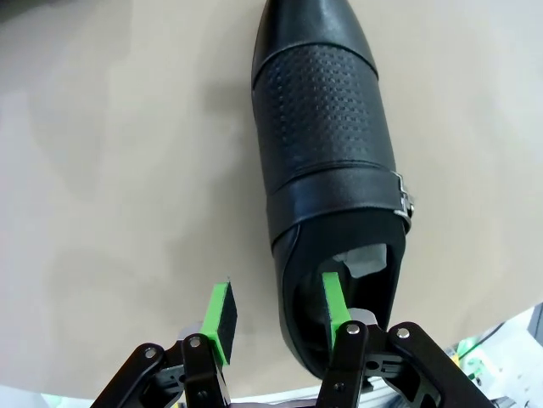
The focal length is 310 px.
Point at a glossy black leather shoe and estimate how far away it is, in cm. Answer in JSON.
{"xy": [340, 208], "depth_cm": 14.5}
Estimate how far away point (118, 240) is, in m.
0.22
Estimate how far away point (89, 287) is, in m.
0.23
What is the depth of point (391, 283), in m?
0.16
